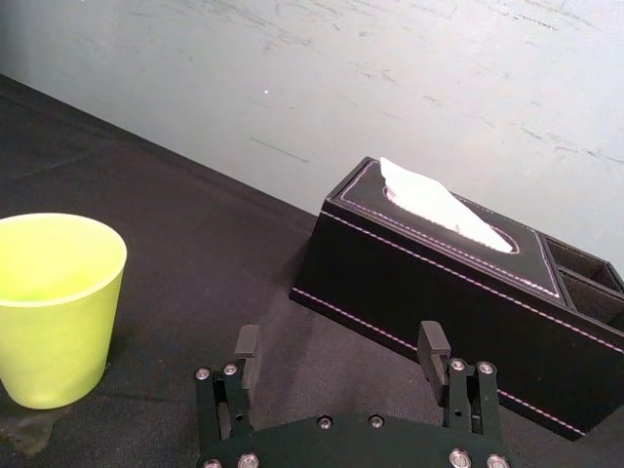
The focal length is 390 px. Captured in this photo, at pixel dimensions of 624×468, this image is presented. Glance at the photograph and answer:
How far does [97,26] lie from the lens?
2.363 feet

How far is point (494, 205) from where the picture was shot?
2.017ft

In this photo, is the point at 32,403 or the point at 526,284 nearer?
the point at 32,403

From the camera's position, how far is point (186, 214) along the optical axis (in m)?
0.365

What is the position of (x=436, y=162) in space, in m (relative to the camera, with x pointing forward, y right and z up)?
(0.617, 0.194, 0.125)

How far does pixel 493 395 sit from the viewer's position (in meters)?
0.145

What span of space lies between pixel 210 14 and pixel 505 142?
20.56 inches

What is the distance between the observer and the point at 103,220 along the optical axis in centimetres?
32.2

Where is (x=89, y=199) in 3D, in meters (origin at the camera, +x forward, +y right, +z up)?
(0.339, -0.202, 0.036)

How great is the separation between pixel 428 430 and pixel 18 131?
473mm

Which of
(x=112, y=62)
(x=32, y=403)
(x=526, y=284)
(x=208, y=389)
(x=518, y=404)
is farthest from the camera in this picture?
(x=112, y=62)

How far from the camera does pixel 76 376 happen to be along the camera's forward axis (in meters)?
0.182

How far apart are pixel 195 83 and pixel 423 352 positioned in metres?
0.684

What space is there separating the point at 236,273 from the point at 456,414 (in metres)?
0.216

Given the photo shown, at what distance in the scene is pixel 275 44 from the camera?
0.625m

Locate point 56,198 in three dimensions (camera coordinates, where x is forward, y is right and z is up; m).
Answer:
(0.326, -0.223, 0.036)

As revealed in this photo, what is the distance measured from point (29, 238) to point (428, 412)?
0.257 metres

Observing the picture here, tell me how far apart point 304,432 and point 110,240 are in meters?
0.131

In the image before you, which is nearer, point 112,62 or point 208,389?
point 208,389

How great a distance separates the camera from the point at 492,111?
0.558 metres

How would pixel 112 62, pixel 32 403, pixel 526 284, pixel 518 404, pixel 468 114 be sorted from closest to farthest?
pixel 32 403 → pixel 526 284 → pixel 518 404 → pixel 468 114 → pixel 112 62

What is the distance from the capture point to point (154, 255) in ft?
1.003

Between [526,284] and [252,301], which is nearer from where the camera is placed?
[526,284]
